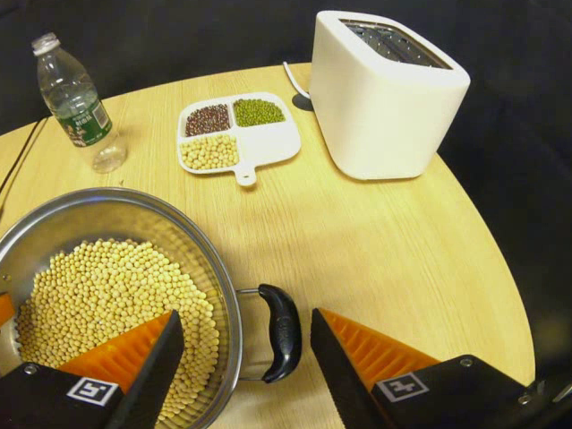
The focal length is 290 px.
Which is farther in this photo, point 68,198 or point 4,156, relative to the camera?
point 4,156

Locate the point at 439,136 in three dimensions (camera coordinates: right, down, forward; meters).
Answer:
(0.164, -0.087, 0.261)

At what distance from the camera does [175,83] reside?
0.453 meters

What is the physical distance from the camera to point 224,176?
321mm

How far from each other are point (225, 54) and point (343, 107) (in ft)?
1.217

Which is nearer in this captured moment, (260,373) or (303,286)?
(260,373)

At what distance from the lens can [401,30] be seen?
27.2 centimetres

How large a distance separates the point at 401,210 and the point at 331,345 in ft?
0.724

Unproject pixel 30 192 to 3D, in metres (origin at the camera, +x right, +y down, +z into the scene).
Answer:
(-0.358, -0.029, 0.286)

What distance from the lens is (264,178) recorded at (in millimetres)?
321

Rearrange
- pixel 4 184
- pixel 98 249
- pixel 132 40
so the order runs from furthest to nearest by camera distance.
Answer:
pixel 132 40, pixel 4 184, pixel 98 249

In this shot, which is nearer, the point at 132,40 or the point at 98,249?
the point at 98,249

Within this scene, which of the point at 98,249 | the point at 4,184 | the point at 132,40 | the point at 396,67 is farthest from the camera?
the point at 132,40

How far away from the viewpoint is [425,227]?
0.956ft

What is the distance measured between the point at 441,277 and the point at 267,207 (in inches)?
8.03

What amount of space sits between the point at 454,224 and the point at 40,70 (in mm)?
491

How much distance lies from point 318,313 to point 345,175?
217 millimetres

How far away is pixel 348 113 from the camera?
0.258 m

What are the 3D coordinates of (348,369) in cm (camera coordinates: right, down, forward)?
(2.7, 7.0, 9.7)

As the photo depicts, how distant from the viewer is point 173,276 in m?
0.229

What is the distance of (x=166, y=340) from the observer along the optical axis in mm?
110

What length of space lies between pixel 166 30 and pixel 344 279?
55.2cm

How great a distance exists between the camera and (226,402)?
13.1 cm
